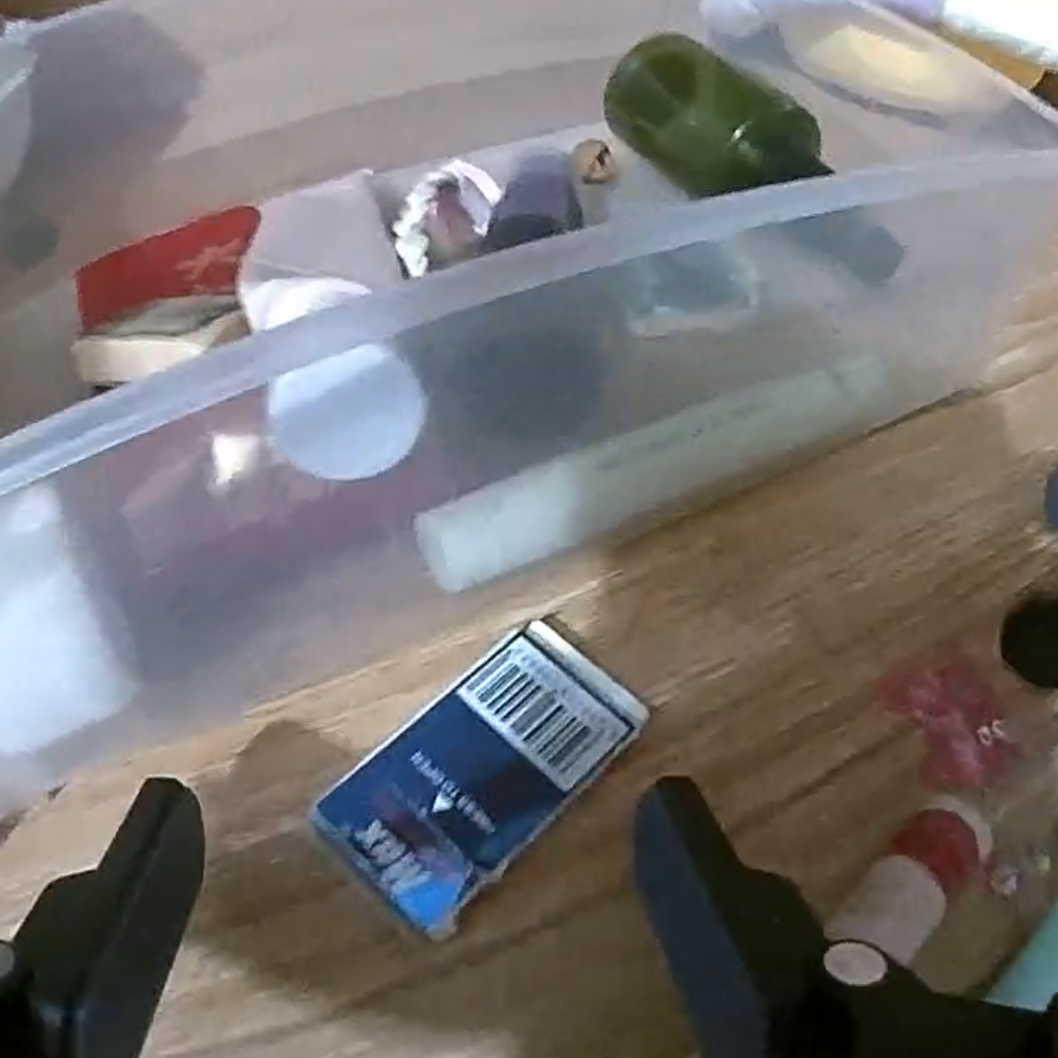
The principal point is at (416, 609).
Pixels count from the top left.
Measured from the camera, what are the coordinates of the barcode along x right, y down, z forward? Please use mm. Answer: (20, 21, 135)
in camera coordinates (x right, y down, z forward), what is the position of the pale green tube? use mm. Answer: (40, -16, 147)
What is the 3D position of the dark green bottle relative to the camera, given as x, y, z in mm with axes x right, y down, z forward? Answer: (75, -123, 194)
